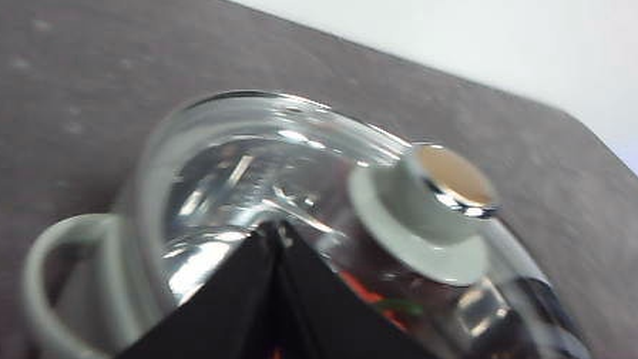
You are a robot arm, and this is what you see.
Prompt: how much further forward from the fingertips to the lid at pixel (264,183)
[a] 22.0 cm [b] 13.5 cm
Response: a

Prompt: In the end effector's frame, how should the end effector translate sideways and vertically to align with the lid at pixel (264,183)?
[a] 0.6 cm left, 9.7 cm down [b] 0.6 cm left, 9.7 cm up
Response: a

